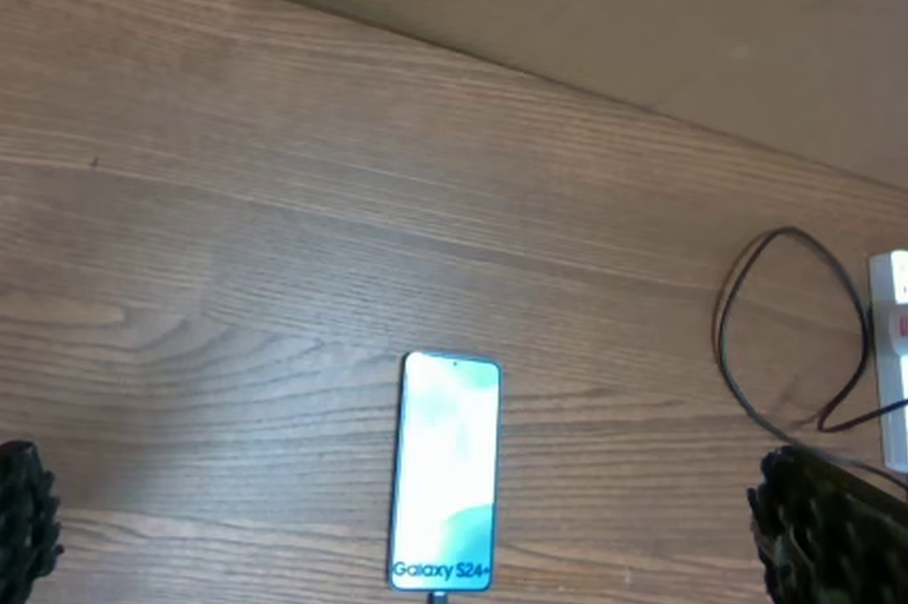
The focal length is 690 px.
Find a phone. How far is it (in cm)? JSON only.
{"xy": [442, 548], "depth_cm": 46.8}
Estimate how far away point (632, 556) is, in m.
0.521
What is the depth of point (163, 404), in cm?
43.7
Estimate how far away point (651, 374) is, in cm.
56.4
